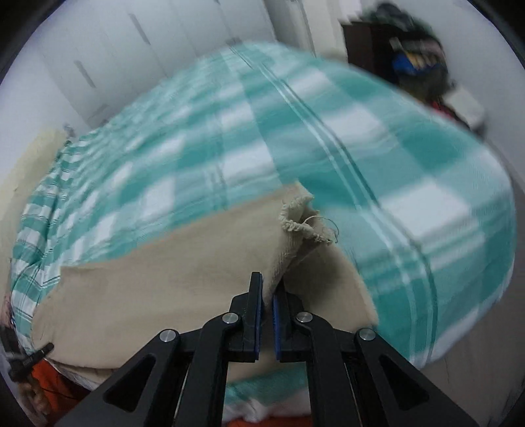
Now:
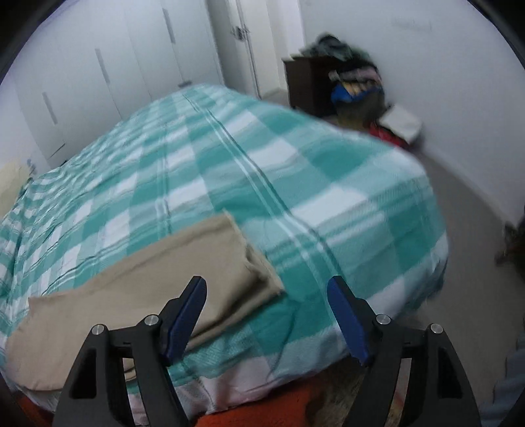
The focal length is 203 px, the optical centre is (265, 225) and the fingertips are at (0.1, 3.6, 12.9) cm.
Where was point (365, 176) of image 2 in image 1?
[462, 176]
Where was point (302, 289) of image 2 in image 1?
[394, 321]
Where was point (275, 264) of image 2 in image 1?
[368, 284]
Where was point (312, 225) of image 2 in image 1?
[413, 235]
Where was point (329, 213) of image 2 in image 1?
[431, 221]
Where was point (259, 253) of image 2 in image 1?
[348, 264]
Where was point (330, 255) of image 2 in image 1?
[431, 282]
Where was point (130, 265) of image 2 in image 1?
[173, 243]
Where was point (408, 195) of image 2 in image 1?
[500, 211]
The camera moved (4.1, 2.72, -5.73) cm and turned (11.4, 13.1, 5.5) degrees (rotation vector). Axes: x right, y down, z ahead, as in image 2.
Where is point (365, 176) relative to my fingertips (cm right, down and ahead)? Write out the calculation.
Same point in image 1: (462, 176)
Lens distortion: too large to triangulate
Estimated depth ≈ 25.0 cm
Right of the camera ≈ 13.9 cm
Down from the camera ≈ -6.7 cm
From the fingertips = (right, down, depth) − fingertips = (13.9, -6.7, 25.0) − (0.1, 3.6, 12.9) = (13.8, -10.3, 12.1) cm
Would closing now pinch that exact spot? no
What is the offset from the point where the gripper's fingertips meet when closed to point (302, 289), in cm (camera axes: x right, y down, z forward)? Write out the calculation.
Same point in image 1: (394, 321)
Lens distortion: too large to triangulate
Estimated depth ≈ 17.7 cm
Right of the camera ≈ 3.4 cm
Down from the camera ≈ 5.9 cm
From the fingertips = (right, down, depth) − fingertips = (3.4, 5.9, 17.7) − (0.1, 3.6, 12.9) = (3.3, 2.3, 4.8) cm
Would closing now pinch that exact spot? no
